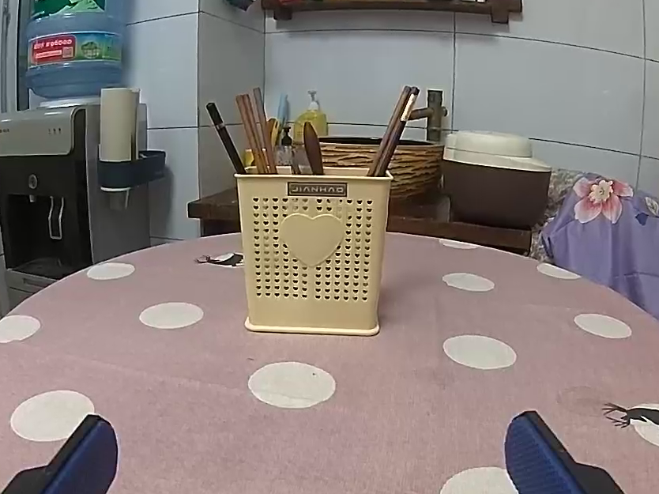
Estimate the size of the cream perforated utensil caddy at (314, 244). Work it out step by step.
Actual size ≈ 15.4 cm
Edges: (314, 175), (314, 333)
Size in the image = 333 − 175 = 158 px
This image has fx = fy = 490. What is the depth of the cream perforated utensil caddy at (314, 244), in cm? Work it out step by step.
Distance = focal length × actual size / size in the image = 490 × 15.4 / 158 = 47.8 cm
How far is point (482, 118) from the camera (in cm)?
130.8
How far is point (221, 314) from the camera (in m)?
0.520
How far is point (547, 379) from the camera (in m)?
0.388
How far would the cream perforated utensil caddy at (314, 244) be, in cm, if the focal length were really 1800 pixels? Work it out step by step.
Distance = focal length × actual size / size in the image = 1800 × 15.4 / 158 = 175.4 cm
